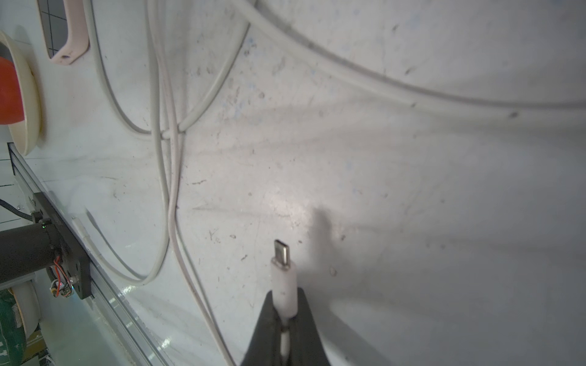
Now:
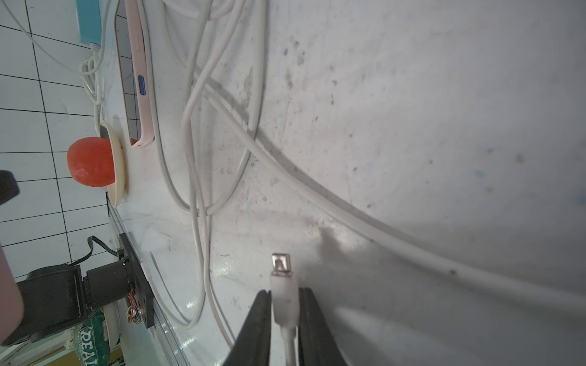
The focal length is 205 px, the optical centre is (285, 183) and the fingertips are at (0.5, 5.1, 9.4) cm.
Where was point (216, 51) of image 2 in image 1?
out of view
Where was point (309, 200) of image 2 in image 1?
[332, 75]
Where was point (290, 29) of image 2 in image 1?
out of view
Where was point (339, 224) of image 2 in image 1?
[366, 102]
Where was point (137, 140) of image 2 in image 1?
[61, 48]
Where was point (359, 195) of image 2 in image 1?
[397, 60]
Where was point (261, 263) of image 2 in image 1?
[251, 179]
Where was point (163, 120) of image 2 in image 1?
[103, 17]
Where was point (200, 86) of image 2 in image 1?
out of view
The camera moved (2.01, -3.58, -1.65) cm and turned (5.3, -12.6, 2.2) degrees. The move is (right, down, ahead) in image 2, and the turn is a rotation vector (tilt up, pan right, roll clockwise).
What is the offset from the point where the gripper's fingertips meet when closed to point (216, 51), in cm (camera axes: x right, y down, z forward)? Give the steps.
In image 1: out of view, so can't triangulate
Depth ≈ 11.5 cm
Right of the camera ≈ -3.9 cm
Down from the camera ≈ -6.9 cm
From the fingertips = (right, down, depth) − fingertips = (-3.9, -6.9, 11.5) − (0.5, 5.1, 9.4) = (-4.4, -12.0, 2.1) cm
Would closing now pinch that exact spot? no
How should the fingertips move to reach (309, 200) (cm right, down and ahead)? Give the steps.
In image 1: (332, 75)
Lens distortion: small
With the camera's turn undone = (332, 75) rotated by (-5.3, 12.6, -2.2) degrees = (375, 89)
Shift in y = 89 − 200 = -111 px
Pixels from centre = 89 − 183 = -94 px
Depth = (focal length × move down − pixels from centre × move ahead) / shift = (205 × (-3.58) − (-94) × (-1.65)) / (-111) = (-733.9 − 155.1) / (-111) = -889 / (-111) = 8.0 cm
Right of the camera = (x − centre x) × depth / focal length = (309 − 285) × 8.0 / 205 = 0.9 cm
Down from the camera = (y − centre y) × depth / focal length = (200 − 183) × 8.0 / 205 = 0.7 cm
From the fingertips = (right, down, depth) − fingertips = (0.9, 0.7, 8.0) − (0.5, 5.1, 9.4) = (0.4, -4.4, -1.4) cm
Would closing now pinch that exact spot? no
